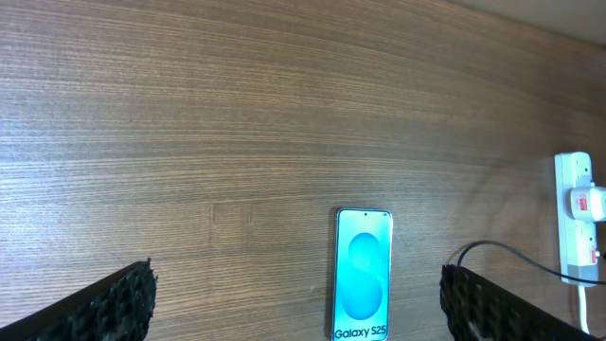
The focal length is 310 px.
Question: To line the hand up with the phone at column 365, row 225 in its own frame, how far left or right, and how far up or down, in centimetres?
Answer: 6.9 centimeters right / 13.5 centimeters down

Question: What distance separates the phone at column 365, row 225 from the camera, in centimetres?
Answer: 34.5 centimeters

